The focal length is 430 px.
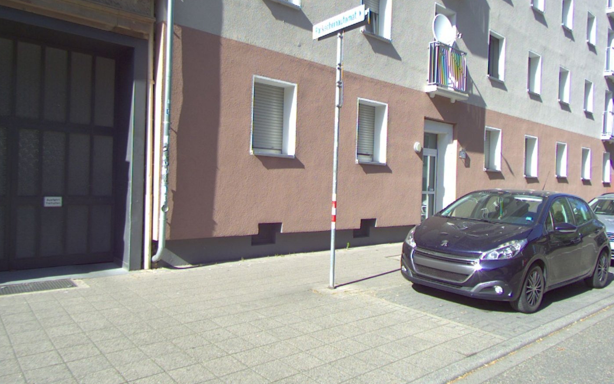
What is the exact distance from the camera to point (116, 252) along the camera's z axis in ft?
23.2

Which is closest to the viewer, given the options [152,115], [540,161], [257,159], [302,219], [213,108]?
[152,115]

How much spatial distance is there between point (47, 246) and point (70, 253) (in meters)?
0.34

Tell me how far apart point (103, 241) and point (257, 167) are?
291 cm

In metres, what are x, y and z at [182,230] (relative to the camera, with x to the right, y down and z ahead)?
(-2.02, 0.60, 6.90)

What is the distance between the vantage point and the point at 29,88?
6112 mm

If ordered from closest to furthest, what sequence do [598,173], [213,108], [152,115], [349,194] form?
[152,115]
[213,108]
[349,194]
[598,173]

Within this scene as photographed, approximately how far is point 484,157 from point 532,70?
16.7 feet

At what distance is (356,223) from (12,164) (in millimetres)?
6684

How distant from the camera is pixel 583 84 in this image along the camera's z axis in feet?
62.3

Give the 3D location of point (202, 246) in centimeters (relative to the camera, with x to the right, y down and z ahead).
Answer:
(-180, 91, 737)

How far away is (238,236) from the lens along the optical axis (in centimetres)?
788

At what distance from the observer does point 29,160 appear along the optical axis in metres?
6.12

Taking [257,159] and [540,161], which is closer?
[257,159]

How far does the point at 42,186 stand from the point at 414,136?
8.35m

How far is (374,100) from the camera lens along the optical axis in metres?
10.1

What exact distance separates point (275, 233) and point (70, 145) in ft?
13.0

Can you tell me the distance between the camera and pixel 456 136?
41.5 ft

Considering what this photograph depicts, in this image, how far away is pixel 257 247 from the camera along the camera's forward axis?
8.16 metres

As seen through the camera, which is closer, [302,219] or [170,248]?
[170,248]

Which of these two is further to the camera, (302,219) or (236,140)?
(302,219)

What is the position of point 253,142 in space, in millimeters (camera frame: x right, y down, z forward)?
(-992, -869, 7809)

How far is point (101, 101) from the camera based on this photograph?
22.3 feet
